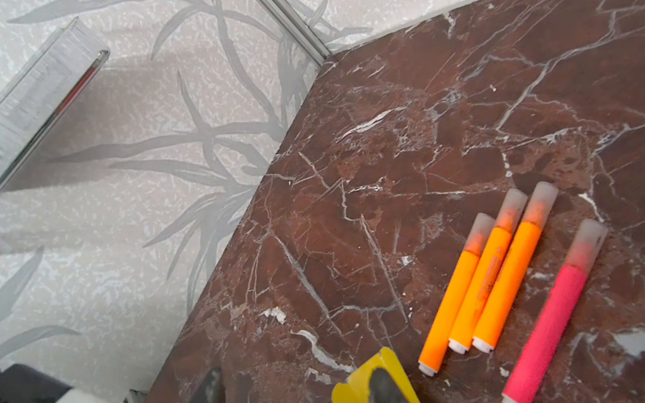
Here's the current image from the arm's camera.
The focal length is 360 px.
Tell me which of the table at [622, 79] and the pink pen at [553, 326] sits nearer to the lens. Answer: the pink pen
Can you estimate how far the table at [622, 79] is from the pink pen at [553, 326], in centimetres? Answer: 20.7 centimetres
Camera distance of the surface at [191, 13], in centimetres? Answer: 62.5 centimetres
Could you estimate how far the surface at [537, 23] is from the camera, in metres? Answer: 0.407 metres
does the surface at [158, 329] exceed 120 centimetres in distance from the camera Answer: no
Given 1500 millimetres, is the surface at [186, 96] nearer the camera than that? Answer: yes
